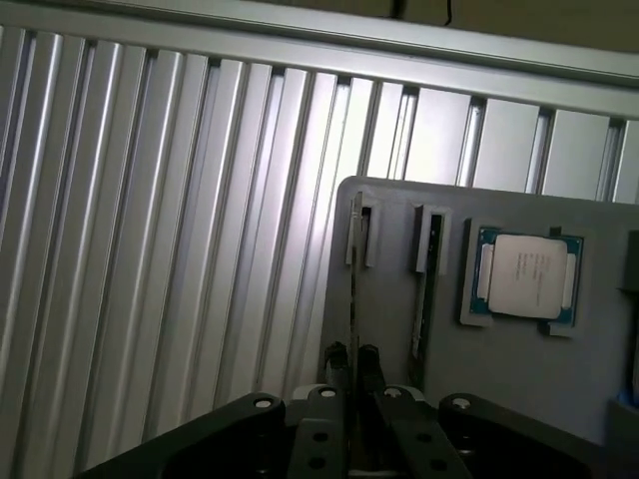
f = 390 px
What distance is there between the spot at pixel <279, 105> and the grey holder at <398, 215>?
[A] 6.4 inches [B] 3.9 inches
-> B
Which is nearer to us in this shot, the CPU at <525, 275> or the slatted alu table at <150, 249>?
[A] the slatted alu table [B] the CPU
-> B
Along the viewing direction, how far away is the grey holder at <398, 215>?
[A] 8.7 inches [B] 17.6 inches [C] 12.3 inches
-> A
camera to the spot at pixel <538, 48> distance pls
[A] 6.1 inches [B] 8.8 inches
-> B
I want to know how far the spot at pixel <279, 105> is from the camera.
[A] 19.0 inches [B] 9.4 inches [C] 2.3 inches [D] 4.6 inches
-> B
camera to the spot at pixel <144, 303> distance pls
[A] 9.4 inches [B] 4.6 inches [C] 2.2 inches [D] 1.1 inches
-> A
